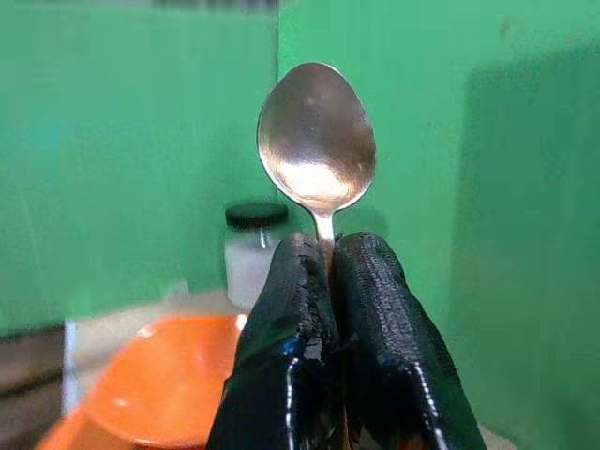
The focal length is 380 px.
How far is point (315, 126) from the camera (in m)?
0.125
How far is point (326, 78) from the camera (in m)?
0.126
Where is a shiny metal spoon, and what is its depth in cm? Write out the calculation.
Position in the image: (315, 140)
Opposite edges: (279, 189), (372, 132)
Size in the image = √((372 − 279)² + (189 − 132)²) = 109 px
True size ≈ 3.7 cm
Distance = focal length × true size ÷ size in the image = 380 × 3.7 ÷ 109 = 12.9 cm
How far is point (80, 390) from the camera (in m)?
0.413
